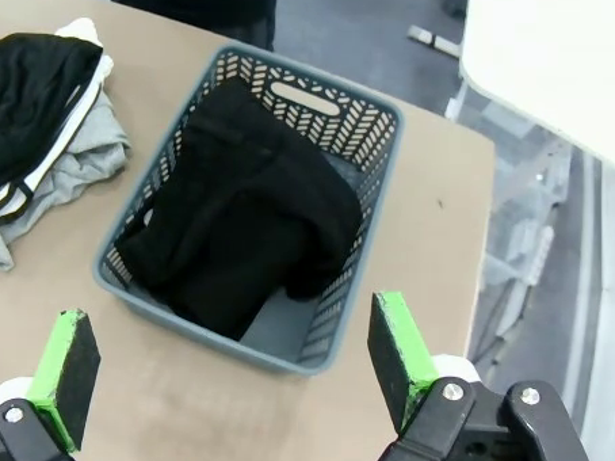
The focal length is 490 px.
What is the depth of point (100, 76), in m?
0.584
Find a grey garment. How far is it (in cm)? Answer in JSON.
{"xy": [94, 157], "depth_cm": 55.6}
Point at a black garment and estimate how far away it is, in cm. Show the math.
Location: (256, 216)
Endpoints: (168, 304), (310, 141)
Apparent size = √((310 − 168)² + (304 − 141)²) = 216 px
Actual size ≈ 20.9 cm
Depth = focal length × actual size ÷ apparent size = 490 × 20.9 ÷ 216 = 47.4 cm
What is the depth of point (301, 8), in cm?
201.6
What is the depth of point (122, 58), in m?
0.666
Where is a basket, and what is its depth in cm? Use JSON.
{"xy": [295, 336], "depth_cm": 51.6}
